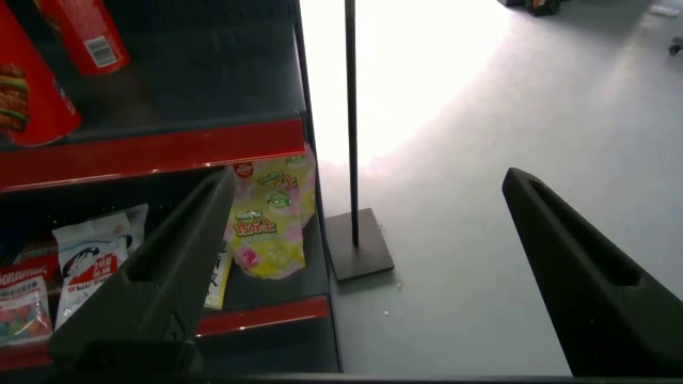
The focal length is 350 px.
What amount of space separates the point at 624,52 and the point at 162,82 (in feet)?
9.68

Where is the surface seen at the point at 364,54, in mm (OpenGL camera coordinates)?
(165, 924, -2321)

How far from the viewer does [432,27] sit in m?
2.54

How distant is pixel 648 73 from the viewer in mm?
2170

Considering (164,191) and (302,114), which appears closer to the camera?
(302,114)

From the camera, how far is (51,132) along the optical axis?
0.35m

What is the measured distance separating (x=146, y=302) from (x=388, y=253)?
1262 millimetres

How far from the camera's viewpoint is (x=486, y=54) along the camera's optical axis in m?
2.30

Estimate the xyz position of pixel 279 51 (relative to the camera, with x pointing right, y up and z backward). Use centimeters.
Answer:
(-8.3, 19.6, -48.0)

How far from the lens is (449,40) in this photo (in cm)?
242.5

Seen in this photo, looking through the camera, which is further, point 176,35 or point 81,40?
point 176,35

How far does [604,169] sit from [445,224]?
0.90 m

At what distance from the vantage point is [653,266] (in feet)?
4.36

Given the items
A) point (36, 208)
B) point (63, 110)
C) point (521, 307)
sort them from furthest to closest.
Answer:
point (521, 307)
point (36, 208)
point (63, 110)

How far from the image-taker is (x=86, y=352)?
6.1cm

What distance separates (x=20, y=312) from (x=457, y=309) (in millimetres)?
1152

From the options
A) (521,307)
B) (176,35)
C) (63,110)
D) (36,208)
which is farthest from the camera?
(521,307)

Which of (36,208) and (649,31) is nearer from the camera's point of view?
(36,208)

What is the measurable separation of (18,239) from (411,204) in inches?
49.60

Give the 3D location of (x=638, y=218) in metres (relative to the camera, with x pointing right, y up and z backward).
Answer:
(1.278, -0.103, -1.486)

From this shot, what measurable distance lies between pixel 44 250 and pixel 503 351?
1.25m

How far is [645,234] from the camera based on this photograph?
1.44 meters

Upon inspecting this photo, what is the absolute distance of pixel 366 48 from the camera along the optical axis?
237.8 centimetres
